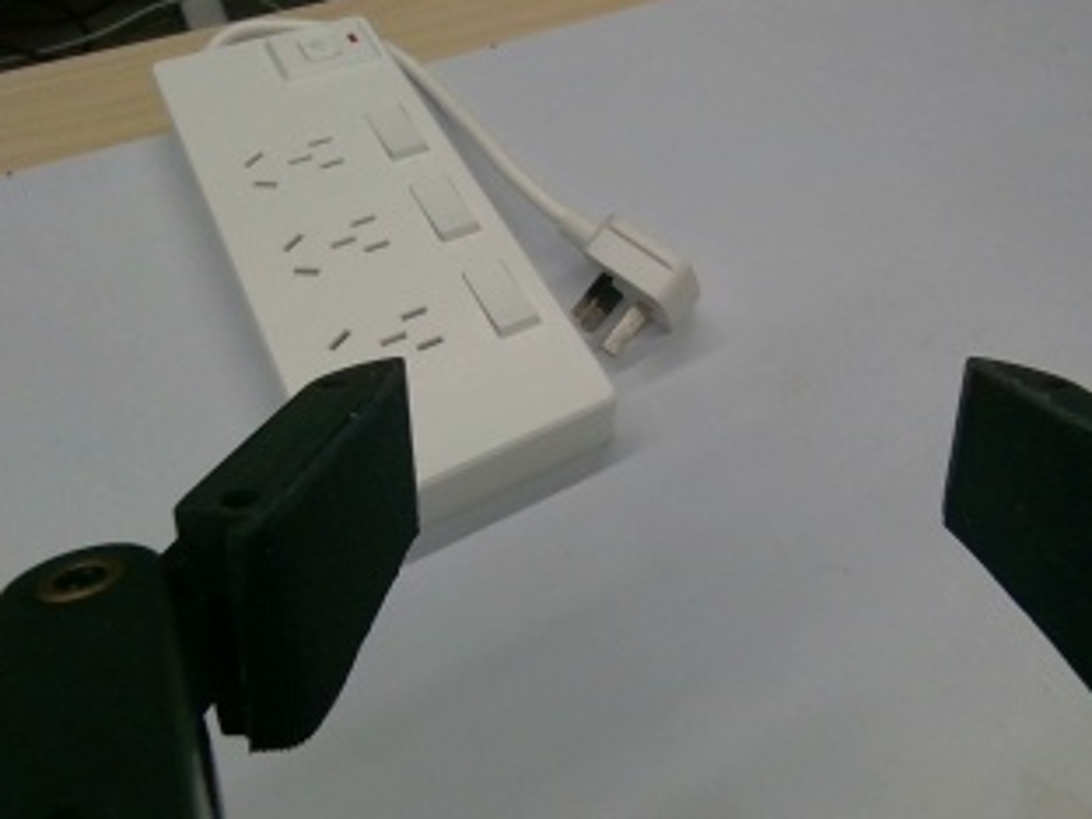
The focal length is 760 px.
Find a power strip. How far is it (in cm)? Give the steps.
Location: (372, 250)
Opposite edges: (264, 331), (476, 189)
Apparent size = √((476 - 264)² + (331 - 189)²) = 255 px
Physical size ≈ 8.6 cm
Depth = focal length · physical size / apparent size = 760 · 8.6 / 255 = 25.6 cm
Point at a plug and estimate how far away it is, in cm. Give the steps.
Location: (645, 274)
Opposite edges: (579, 239), (668, 328)
Apparent size = √((668 - 579)² + (328 - 239)²) = 126 px
Physical size ≈ 4.3 cm
Depth = focal length · physical size / apparent size = 760 · 4.3 / 126 = 25.9 cm
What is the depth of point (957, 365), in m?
0.273
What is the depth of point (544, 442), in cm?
22.4
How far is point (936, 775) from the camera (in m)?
0.199
